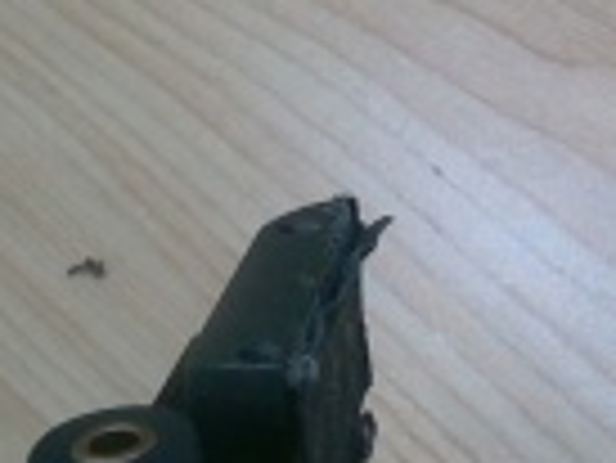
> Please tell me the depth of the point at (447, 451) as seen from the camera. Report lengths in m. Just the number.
0.164
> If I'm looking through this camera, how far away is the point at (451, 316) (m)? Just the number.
0.174
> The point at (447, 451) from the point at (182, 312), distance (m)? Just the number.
0.061
